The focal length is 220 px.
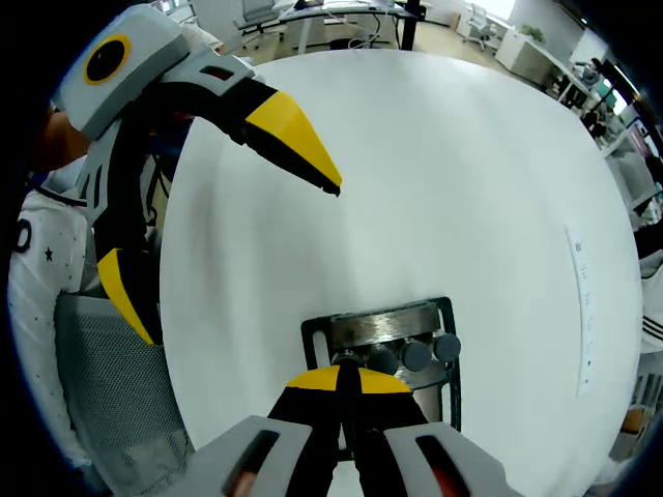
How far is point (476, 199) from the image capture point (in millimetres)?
213

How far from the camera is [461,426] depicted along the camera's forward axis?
0.16 m

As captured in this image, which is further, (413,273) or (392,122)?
(392,122)

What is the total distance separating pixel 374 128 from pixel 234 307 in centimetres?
26.2

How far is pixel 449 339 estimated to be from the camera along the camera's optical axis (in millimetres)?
124

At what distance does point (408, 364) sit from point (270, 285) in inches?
5.52

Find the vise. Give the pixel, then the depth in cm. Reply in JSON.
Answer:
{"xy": [377, 323], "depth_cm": 14.7}

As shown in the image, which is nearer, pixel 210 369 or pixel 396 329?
pixel 396 329

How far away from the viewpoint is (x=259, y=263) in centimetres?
20.4

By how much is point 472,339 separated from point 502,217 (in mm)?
146

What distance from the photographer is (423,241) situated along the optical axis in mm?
204

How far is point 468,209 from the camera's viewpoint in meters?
0.21

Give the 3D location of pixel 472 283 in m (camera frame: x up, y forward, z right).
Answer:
(-0.020, 0.193, 0.132)

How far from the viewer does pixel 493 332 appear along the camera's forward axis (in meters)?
0.18

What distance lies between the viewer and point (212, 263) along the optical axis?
20.6 centimetres

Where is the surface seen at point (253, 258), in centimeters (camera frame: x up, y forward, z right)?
(0.5, 20.5, -8.8)

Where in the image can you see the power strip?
(585, 310)

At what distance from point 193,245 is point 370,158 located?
22.7cm

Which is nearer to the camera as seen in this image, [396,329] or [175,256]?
[396,329]
